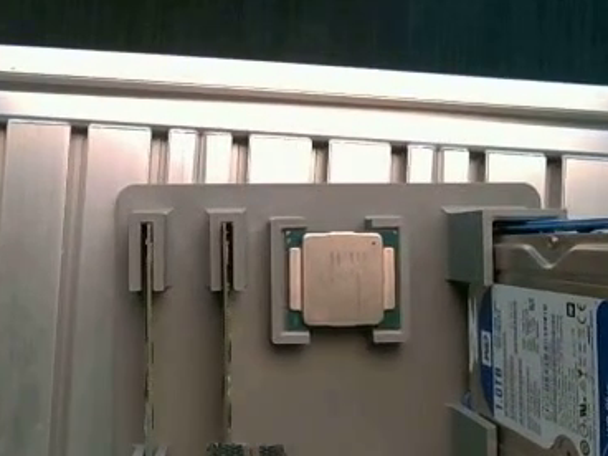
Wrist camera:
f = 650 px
Need depth of the ram at 230,354 from the camera. Answer in cm. Number only. 30.7
What distance is there between pixel 233,222 and the ram at 230,354 in cm? Number only. 6.4
How far is pixel 372,304 from where the picture was taken in cm? Number only. 30.8
